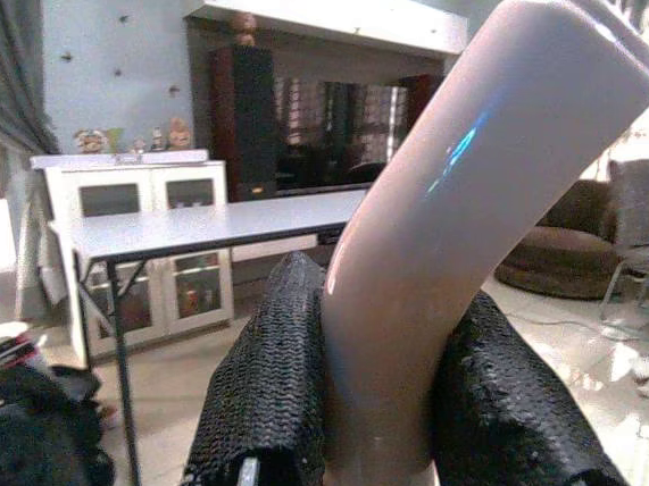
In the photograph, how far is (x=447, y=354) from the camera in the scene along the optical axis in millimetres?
70

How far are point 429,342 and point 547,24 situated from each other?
1.84 inches

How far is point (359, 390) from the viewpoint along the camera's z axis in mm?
71

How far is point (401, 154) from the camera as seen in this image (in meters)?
0.070

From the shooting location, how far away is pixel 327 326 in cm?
7.2

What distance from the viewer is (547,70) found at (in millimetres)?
61

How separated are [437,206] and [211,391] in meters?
0.040

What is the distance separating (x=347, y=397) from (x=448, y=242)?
0.029 metres

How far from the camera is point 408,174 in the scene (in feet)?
0.218

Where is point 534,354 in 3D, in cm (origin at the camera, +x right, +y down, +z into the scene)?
(3.2, 1.7, 6.9)

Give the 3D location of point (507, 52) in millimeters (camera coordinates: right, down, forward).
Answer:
(25, -26, 63)

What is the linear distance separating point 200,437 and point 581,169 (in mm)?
64

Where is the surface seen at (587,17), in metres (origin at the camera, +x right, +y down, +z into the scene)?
(0.035, -0.030, 0.061)

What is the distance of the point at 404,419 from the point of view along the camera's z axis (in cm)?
7.2

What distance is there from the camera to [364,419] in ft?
0.237

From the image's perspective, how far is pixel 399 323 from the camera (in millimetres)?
66
